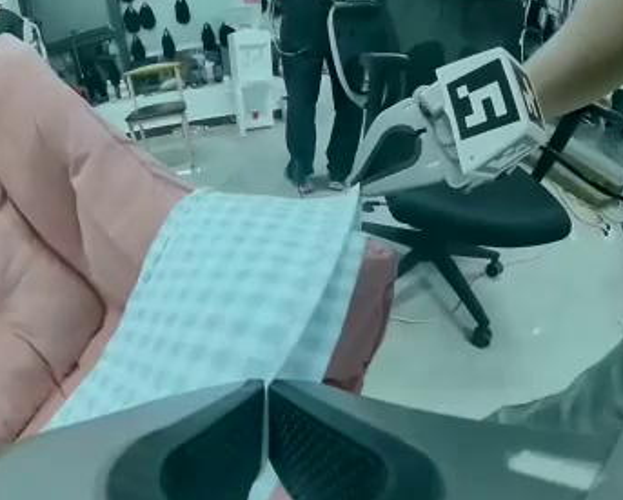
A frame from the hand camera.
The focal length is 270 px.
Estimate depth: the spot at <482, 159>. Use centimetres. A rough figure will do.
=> 20 cm.
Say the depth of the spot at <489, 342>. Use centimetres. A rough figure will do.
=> 84 cm.
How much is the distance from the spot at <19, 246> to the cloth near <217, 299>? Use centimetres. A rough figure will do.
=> 34 cm.
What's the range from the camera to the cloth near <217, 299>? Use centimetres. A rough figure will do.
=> 20 cm.
